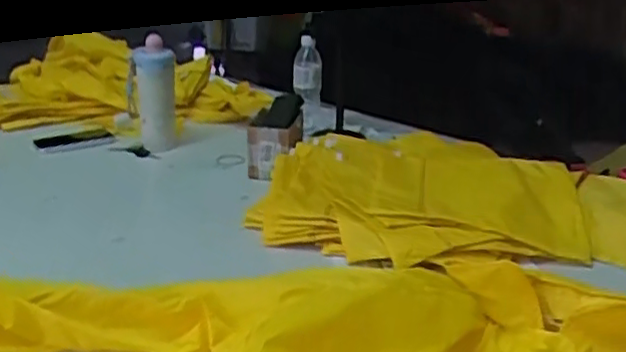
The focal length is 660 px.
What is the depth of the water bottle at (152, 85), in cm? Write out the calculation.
Edges: (153, 32), (156, 152)
Real size ≈ 25.3 cm
Apparent size = √((156 - 153)² + (152 - 32)²) = 120 px
Depth = focal length · real size / apparent size = 660 · 25.3 / 120 = 139.2 cm
